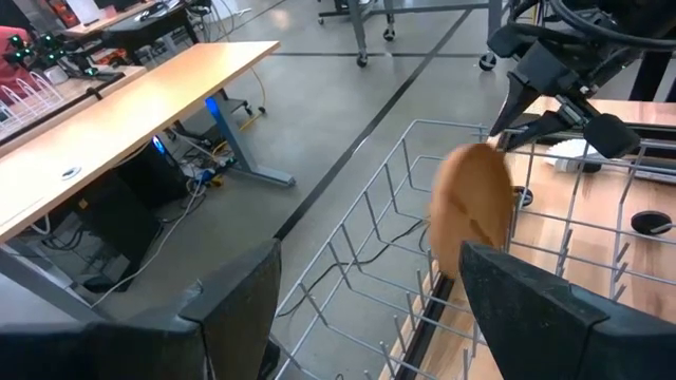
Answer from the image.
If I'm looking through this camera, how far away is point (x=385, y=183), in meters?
Approximately 1.96 meters
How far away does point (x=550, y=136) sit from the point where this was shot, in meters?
Approximately 0.68 meters
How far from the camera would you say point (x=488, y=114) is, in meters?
Approximately 2.16 meters
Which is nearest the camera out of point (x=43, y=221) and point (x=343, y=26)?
Point (x=43, y=221)
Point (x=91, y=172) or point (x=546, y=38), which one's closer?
Point (x=546, y=38)
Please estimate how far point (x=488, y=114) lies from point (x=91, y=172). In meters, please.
Approximately 2.11 meters
